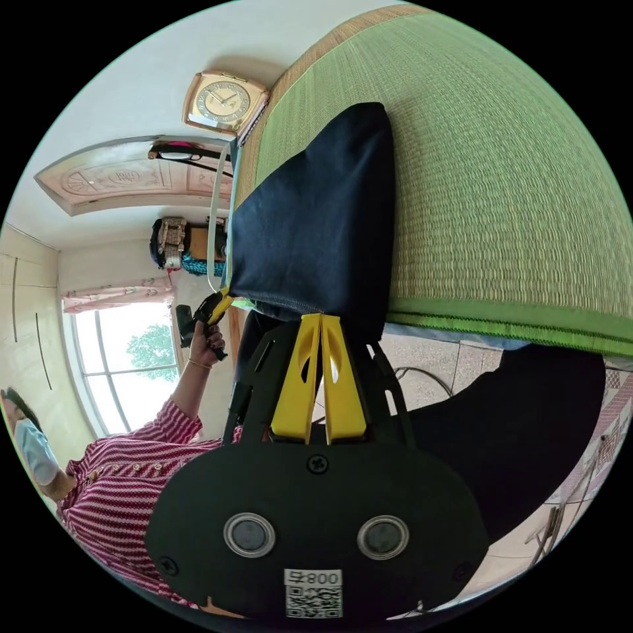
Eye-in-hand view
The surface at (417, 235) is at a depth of 7.7in.
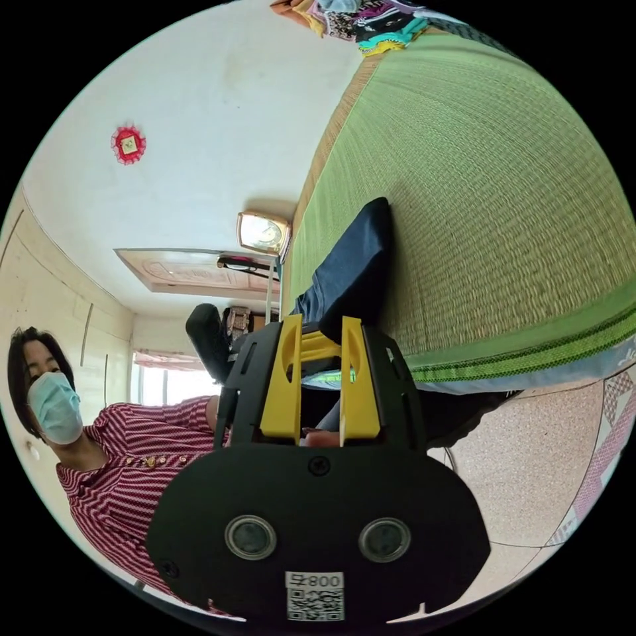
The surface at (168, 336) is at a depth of 136.4in.
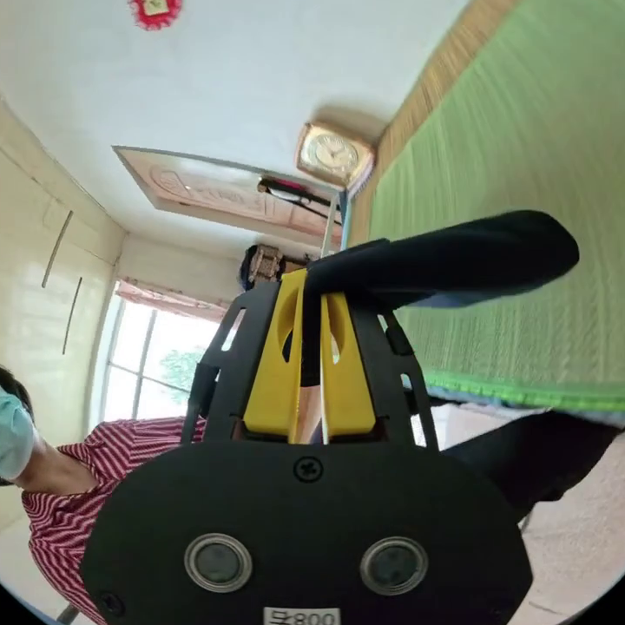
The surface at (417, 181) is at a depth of 31.3in.
